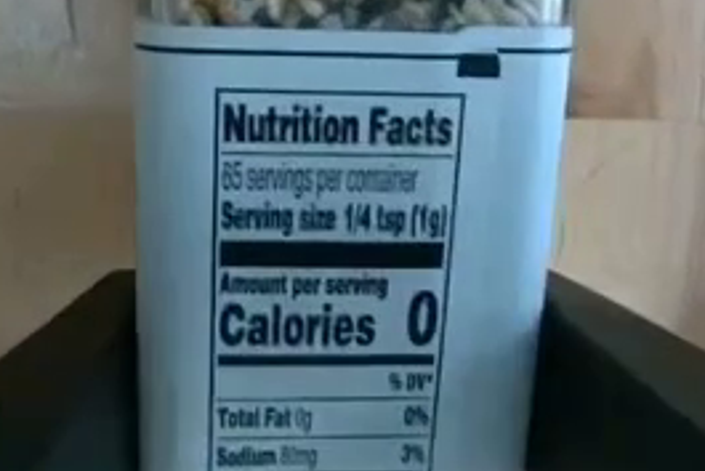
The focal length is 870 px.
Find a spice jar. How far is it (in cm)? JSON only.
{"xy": [355, 30], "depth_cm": 7.8}
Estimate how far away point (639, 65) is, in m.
0.125
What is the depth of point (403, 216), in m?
0.082
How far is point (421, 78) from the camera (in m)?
0.079
